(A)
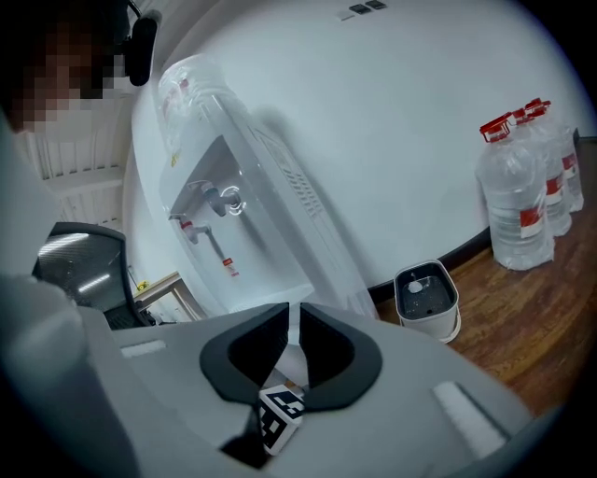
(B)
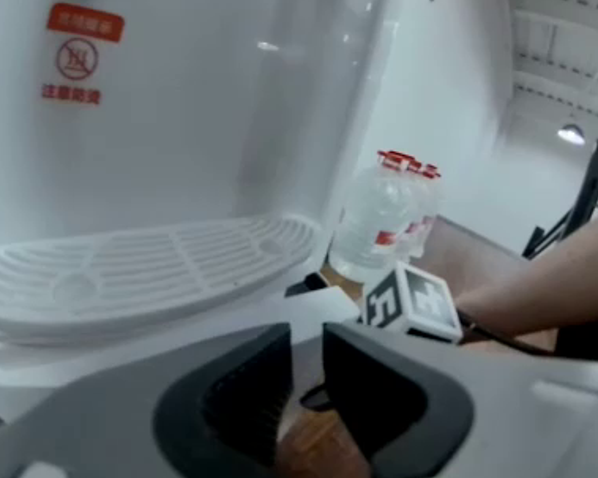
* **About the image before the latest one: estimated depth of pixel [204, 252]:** 0.301 metres.
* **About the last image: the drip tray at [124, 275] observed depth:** 0.098 metres.
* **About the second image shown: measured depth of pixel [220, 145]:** 0.136 metres.
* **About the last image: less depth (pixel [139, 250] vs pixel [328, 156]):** Pixel [139, 250].
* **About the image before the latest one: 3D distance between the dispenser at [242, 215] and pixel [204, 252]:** 0.159 metres.
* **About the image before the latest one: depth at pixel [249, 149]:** 0.173 metres.
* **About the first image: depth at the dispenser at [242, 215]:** 0.242 metres.
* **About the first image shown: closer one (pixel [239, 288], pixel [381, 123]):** Pixel [239, 288].
